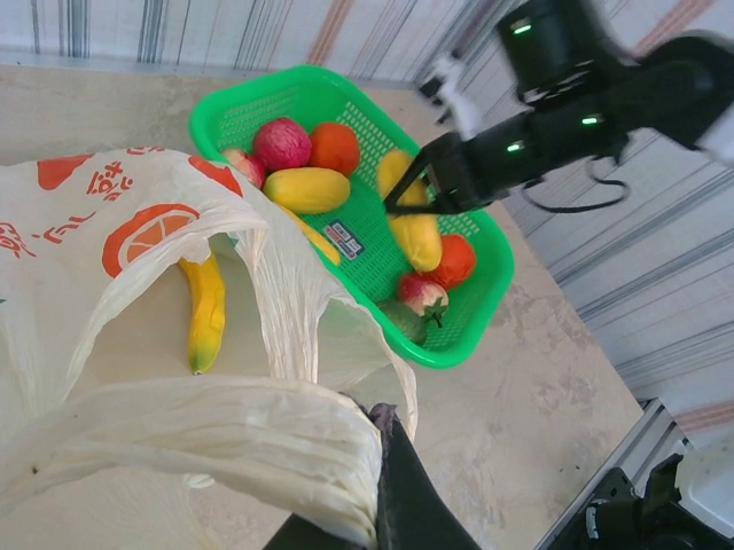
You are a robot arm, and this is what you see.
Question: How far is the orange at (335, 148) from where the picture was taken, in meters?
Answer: 0.561 meters

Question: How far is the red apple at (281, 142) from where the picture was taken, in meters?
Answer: 0.522 meters

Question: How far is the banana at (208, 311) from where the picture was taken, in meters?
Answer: 0.404 meters

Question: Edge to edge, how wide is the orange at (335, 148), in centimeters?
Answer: 6.4 centimeters

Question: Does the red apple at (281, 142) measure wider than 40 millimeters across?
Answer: yes

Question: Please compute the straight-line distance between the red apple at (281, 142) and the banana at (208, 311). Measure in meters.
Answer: 0.225 meters

